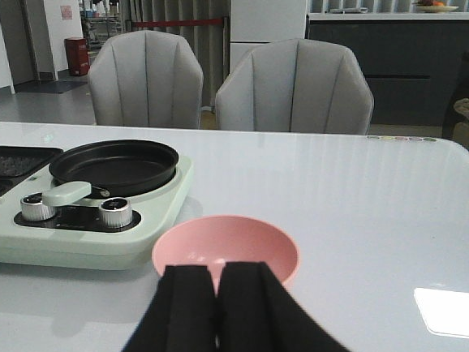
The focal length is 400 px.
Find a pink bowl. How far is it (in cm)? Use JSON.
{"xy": [210, 241], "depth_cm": 41.3}
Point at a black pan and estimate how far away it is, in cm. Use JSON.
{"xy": [123, 168], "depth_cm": 55.7}
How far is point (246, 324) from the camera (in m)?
0.089
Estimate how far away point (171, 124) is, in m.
1.830
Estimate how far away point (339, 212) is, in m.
0.552
